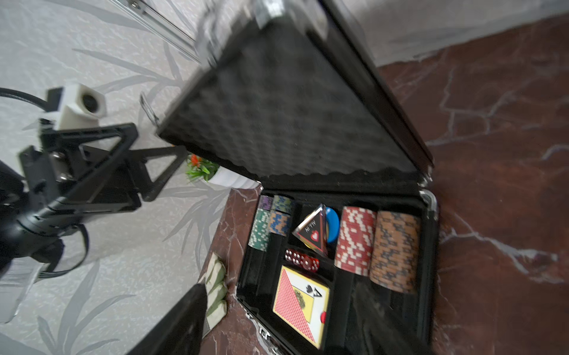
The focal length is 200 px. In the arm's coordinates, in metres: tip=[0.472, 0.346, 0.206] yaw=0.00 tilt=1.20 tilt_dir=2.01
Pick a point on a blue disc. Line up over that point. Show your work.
Blue disc: at (332, 221)
Spot straight below the gripper: (409, 301)
Offset right in the picture ≈ -0.074 m
Offset up in the picture ≈ 0.096 m
Picture right, in the arm's axes = (cos(yaw), sin(yaw)) = (cos(0.00), sin(0.00)) = (1.000, 0.000)
Picture up, in the arm's axes = (-sin(yaw), cos(yaw)) = (0.000, 1.000)
Move = offset right * picture right + offset up * picture up = -0.074 * (1.000, 0.000) + 0.096 * (0.000, 1.000) = (-0.074, 0.096) m
Goal = tip + move = (0.472, 0.346) + (-0.074, 0.096) = (0.398, 0.442) m
Length of the move = sqrt((-0.074)^2 + 0.096^2) = 0.121 m
Already lined up (within 0.02 m)? 0.121 >= 0.02, so no
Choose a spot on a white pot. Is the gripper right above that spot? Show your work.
White pot: at (226, 178)
Spot straight below the gripper: (409, 301)
Offset right in the picture ≈ -0.270 m
Offset up in the picture ≈ 0.219 m
Picture right, in the arm's axes = (cos(yaw), sin(yaw)) = (cos(0.00), sin(0.00)) = (1.000, 0.000)
Picture up, in the arm's axes = (-sin(yaw), cos(yaw)) = (0.000, 1.000)
Move = offset right * picture right + offset up * picture up = -0.270 * (1.000, 0.000) + 0.219 * (0.000, 1.000) = (-0.270, 0.219) m
Goal = tip + move = (0.472, 0.346) + (-0.270, 0.219) = (0.202, 0.565) m
Length of the move = sqrt((-0.270)^2 + 0.219^2) = 0.348 m
Lined up (within 0.02 m)? 0.348 >= 0.02, so no
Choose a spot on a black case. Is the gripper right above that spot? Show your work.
Black case: at (291, 112)
Spot straight below the gripper: (409, 301)
Offset right in the picture ≈ 0.004 m
Offset up in the picture ≈ 0.119 m
Picture right, in the arm's axes = (cos(yaw), sin(yaw)) = (cos(0.00), sin(0.00)) = (1.000, 0.000)
Picture up, in the arm's axes = (-sin(yaw), cos(yaw)) = (0.000, 1.000)
Move = offset right * picture right + offset up * picture up = 0.004 * (1.000, 0.000) + 0.119 * (0.000, 1.000) = (0.004, 0.119) m
Goal = tip + move = (0.472, 0.346) + (0.004, 0.119) = (0.476, 0.465) m
Length of the move = sqrt(0.004^2 + 0.119^2) = 0.119 m
Lined up (within 0.02 m)? 0.119 >= 0.02, so no
